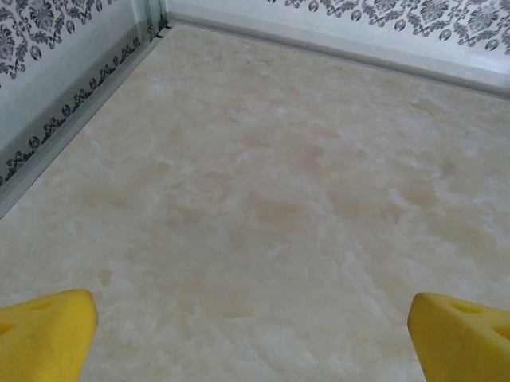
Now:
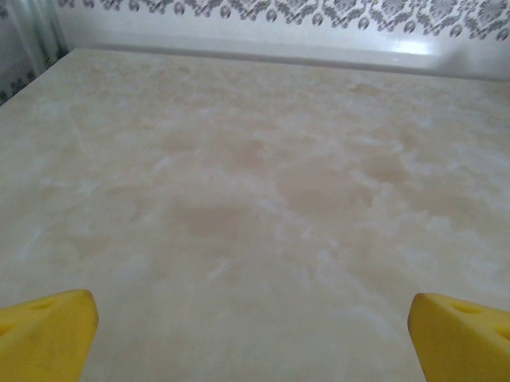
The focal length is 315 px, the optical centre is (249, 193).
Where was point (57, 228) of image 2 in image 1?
[169, 197]
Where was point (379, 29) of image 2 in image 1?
[460, 43]
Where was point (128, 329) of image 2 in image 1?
[215, 277]
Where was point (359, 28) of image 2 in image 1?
[440, 38]
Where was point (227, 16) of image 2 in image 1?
[314, 10]
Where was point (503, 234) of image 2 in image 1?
[496, 267]
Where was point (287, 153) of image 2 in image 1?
[341, 163]
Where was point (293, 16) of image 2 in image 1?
[377, 18]
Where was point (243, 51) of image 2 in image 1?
[322, 44]
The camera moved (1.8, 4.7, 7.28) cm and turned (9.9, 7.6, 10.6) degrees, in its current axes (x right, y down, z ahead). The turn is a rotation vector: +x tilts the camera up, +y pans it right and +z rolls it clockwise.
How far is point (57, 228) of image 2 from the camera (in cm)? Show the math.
Same point in image 1: (169, 197)
Lens distortion: small
Corrected for the turn = (169, 197) rotated by (-9.9, -7.6, -10.6) degrees = (128, 273)
Disparity in x = 128 - 57 = 71 px
Pixels from centre = 128 - 249 = -121 px
Depth = (focal length * move right - pixels from centre * move ahead) / disparity = (315 * 1.8 - (-121) * 7.28) / 71 = (567 - (-880.88)) / 71 = 1447.88 / 71 = 20.4 cm
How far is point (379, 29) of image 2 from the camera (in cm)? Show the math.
Same point in image 1: (460, 43)
Lens distortion: small
Corrected for the turn = (460, 43) rotated by (-9.9, -7.6, -10.6) degrees = (371, 85)
Disparity in y = 85 - 29 = 56 px
Pixels from centre = 85 - 193 = -108 px
Depth = (focal length * move down - pixels from centre * move ahead) / disparity = (315 * 4.7 - (-108) * 7.28) / 56 = (1480.5 - (-786.24)) / 56 = 2266.74 / 56 = 40.5 cm
